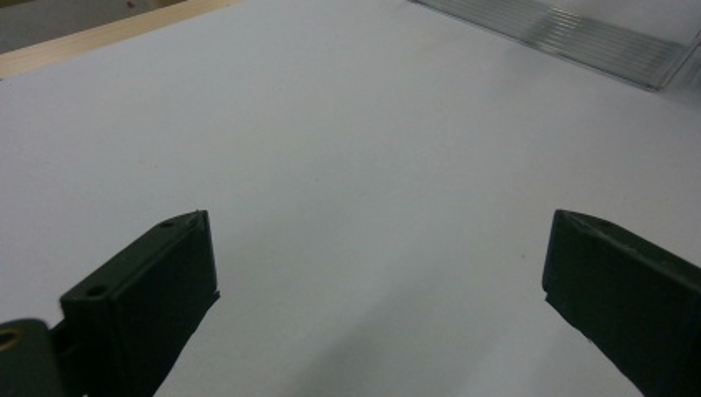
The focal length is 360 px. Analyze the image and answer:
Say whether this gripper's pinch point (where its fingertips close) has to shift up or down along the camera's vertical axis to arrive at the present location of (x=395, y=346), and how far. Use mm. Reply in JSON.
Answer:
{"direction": "down", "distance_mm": 55}

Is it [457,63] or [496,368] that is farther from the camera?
[457,63]

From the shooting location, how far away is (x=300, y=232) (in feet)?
0.614

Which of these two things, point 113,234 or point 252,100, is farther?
point 252,100

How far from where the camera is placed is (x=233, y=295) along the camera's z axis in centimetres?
16.3

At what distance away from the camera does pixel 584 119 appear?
25.9 cm

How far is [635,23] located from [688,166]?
19.7cm

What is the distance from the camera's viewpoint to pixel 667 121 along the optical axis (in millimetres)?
260

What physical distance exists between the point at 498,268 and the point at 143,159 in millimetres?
211

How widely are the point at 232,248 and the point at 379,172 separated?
0.311ft

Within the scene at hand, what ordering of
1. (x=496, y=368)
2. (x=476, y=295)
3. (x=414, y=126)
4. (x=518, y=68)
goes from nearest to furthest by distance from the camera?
(x=496, y=368), (x=476, y=295), (x=414, y=126), (x=518, y=68)

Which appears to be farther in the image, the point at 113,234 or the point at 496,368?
the point at 113,234

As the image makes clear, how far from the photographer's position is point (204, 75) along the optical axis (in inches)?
10.96

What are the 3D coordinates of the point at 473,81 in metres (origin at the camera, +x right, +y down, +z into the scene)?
(0.099, -0.094, 0.287)

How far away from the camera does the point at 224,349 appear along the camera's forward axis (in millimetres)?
147

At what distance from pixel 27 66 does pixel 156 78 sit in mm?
101

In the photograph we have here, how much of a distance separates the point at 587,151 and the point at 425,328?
0.173 metres

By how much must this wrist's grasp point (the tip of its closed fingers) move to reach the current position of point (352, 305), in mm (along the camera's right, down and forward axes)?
(-8, 41, 49)

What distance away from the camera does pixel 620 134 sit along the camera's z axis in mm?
249

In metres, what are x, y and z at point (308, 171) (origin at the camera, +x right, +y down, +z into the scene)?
(-0.025, -0.017, 0.216)

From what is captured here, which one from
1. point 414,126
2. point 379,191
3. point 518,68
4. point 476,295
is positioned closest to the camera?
point 476,295

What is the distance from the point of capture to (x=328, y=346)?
15.0 centimetres

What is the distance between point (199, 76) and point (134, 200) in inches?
4.95

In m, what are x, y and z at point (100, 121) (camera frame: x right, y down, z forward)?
(-0.167, -0.052, 0.238)

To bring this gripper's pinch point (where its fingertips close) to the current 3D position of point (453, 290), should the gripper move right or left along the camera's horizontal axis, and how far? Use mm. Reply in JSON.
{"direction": "right", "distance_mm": 39}

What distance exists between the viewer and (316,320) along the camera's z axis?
157 mm

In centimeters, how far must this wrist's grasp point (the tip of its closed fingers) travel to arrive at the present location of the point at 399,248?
7.3
